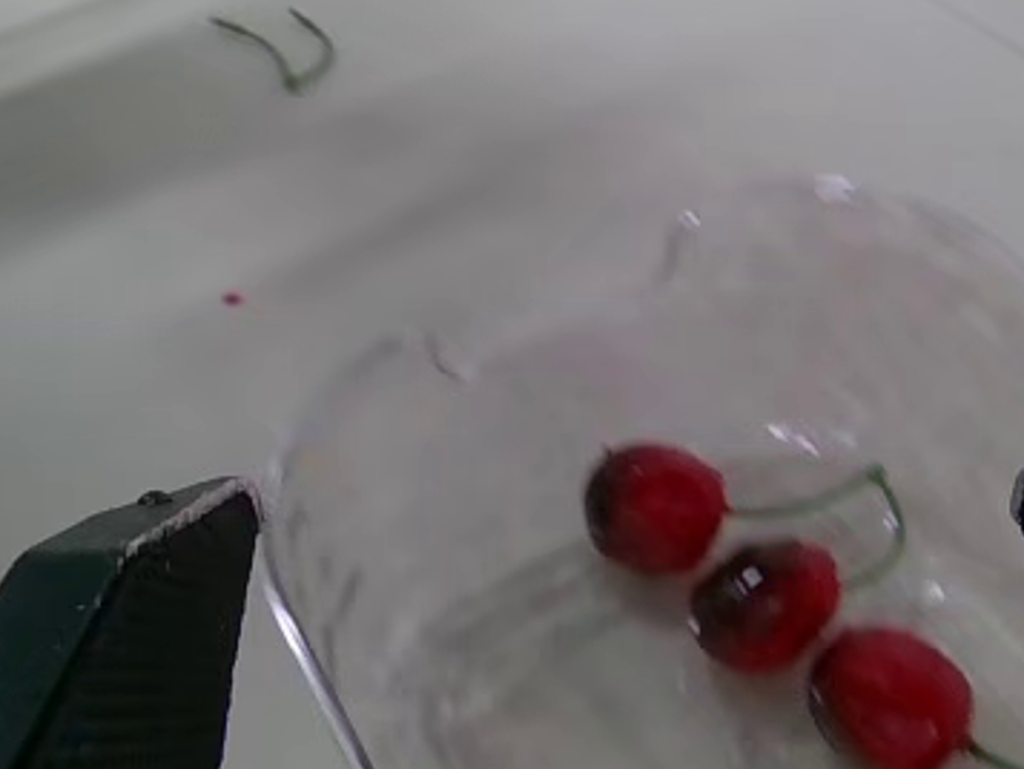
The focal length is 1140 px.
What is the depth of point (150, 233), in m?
0.335
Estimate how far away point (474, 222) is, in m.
0.332
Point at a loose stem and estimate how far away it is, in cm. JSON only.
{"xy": [279, 44], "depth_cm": 39.3}
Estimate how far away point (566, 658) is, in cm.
24.5
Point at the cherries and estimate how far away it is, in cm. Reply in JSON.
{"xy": [770, 604], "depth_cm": 22.4}
